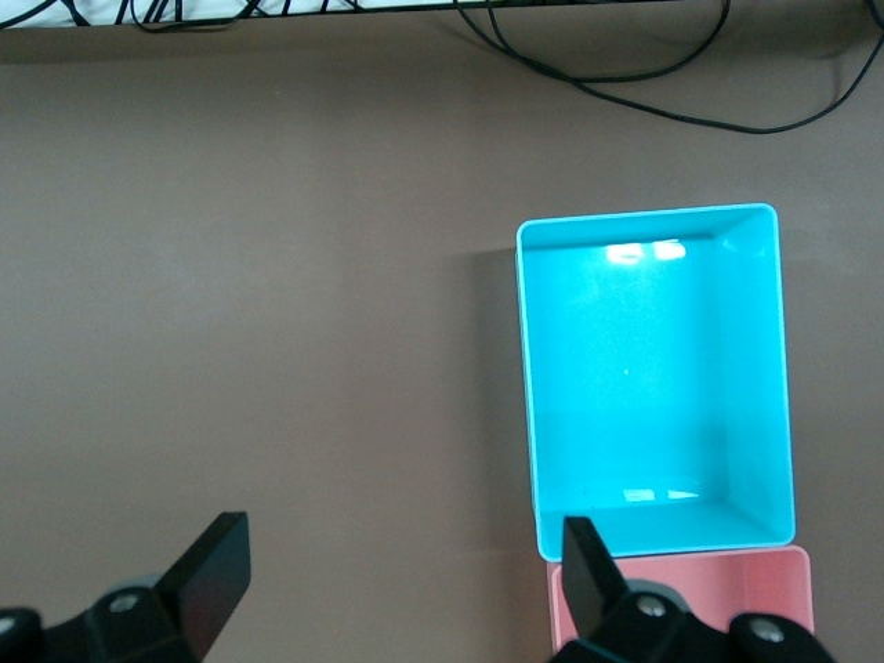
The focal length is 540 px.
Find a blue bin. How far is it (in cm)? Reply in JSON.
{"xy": [652, 310], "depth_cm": 58.9}
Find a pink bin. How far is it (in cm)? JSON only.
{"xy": [723, 586], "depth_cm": 58.1}
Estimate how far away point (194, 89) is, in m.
0.598
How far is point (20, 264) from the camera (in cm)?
60.5
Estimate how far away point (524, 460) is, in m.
0.593
